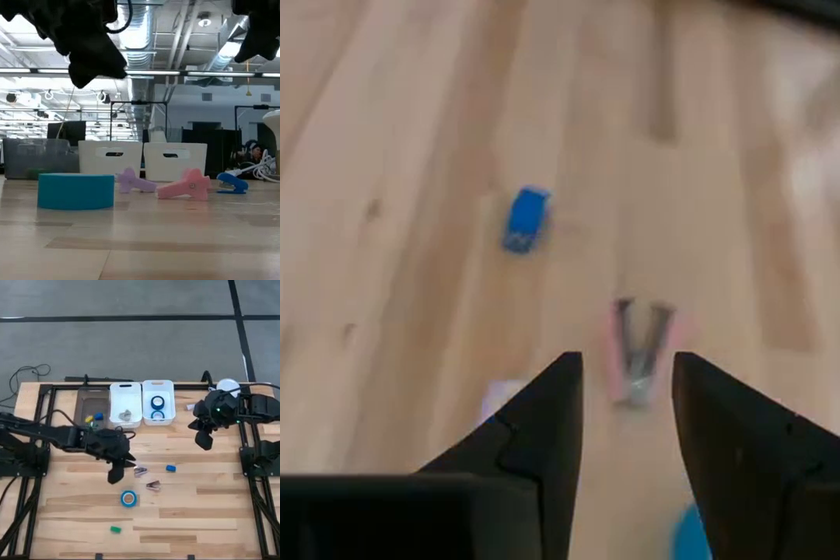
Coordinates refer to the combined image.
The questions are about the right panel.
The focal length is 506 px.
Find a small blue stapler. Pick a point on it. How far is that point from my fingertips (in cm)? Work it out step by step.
Where the fingertips would meet: at (632, 372), depth ≈ 11.0 cm
Small blue stapler: at (525, 218), depth ≈ 28.3 cm
Ahead = object depth − fingertip depth = 28.3 − 11.0 = 17.3 cm
Right of the fingertips ≈ -4.4 cm
Down from the fingertips ≈ -5.6 cm
Total distance = √(ahead² + right² + down²) = √(17.3² + (-4.4)² + (-5.6)²) = 18.7 cm
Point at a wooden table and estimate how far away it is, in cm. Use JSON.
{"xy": [364, 233], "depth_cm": 27.7}
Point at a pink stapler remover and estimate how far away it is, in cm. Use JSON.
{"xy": [640, 375], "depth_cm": 26.5}
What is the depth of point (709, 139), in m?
0.39
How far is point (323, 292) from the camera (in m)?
0.26
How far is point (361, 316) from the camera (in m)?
0.26
